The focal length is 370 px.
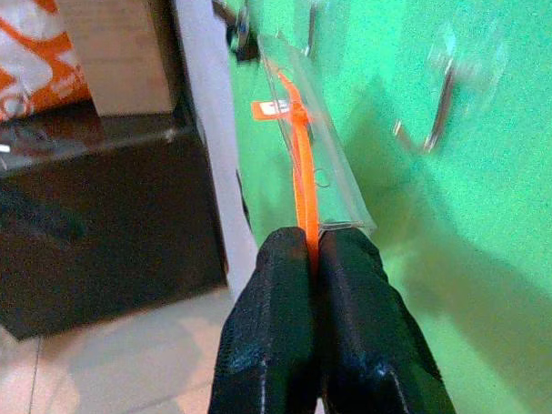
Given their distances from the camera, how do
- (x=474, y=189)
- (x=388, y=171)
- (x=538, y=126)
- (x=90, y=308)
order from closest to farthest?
(x=538, y=126)
(x=474, y=189)
(x=388, y=171)
(x=90, y=308)

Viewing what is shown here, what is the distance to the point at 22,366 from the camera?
3.056 ft

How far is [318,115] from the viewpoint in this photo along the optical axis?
12.1 cm

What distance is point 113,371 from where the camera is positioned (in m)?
0.900

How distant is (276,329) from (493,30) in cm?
8.9

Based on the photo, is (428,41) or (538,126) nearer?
(538,126)

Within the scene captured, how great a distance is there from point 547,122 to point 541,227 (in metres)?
0.026

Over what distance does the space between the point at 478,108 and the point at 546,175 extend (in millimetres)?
25

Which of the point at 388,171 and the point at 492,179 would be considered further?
the point at 388,171

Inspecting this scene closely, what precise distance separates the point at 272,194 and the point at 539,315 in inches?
9.70

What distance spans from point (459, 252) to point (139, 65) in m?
0.776

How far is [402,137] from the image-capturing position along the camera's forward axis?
133 millimetres

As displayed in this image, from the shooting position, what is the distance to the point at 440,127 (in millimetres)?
113

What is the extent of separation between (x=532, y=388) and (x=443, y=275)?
0.131 feet

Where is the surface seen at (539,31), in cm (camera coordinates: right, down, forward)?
(5.9, -3.9, 8.1)

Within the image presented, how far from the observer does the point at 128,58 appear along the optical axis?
73.8 centimetres

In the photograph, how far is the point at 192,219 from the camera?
0.865m

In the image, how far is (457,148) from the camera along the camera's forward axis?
0.110m

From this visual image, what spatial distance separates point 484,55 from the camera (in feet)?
0.308

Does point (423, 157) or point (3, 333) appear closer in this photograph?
point (423, 157)

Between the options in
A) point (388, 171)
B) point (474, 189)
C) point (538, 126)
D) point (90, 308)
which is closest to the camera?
point (538, 126)

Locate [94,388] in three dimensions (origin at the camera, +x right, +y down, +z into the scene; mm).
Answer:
(-435, 433, 884)

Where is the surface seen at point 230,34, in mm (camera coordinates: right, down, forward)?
(-33, -123, 261)
